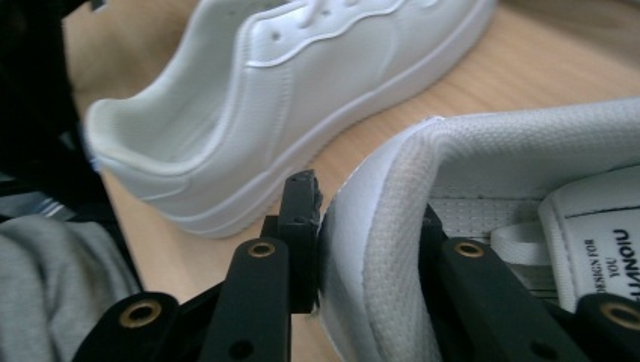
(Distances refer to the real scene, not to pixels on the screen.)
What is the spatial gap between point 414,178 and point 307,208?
0.092 feet

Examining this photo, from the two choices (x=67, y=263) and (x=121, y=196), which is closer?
(x=67, y=263)

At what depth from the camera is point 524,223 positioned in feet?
0.446

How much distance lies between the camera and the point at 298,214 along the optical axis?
0.275 ft

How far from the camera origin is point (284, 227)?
79 mm

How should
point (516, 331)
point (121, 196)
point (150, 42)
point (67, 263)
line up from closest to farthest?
1. point (516, 331)
2. point (67, 263)
3. point (121, 196)
4. point (150, 42)

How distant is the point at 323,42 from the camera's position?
160 millimetres

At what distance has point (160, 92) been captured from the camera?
0.646ft

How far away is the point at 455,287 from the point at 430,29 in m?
0.173

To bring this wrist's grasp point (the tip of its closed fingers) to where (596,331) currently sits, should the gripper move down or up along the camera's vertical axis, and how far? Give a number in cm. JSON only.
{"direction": "down", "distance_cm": 1.9}

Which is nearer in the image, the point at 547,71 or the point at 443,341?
the point at 443,341

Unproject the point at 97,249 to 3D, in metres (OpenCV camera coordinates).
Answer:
(-0.181, 0.056, 0.266)

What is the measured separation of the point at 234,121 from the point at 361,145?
9.5 cm

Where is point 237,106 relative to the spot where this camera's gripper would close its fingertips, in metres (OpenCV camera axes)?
(-0.048, -0.042, 0.045)

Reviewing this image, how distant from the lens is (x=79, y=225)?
293 millimetres

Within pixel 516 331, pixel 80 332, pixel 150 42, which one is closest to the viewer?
pixel 516 331

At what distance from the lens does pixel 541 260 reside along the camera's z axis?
126 millimetres

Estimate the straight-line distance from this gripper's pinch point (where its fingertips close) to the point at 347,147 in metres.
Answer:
0.119

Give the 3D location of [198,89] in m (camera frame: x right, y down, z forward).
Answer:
(-0.079, -0.060, 0.214)

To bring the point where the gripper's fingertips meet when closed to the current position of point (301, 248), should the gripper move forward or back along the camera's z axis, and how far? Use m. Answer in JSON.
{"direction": "back", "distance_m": 0.031}

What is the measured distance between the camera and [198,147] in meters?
0.237

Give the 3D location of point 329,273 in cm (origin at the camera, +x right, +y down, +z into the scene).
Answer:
(0.3, 2.4, 8.4)

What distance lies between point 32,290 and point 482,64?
0.334 meters

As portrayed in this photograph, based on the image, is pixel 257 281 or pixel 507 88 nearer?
pixel 257 281

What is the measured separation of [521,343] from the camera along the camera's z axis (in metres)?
0.049

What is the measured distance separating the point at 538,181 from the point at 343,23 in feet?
0.375

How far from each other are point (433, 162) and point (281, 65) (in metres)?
0.096
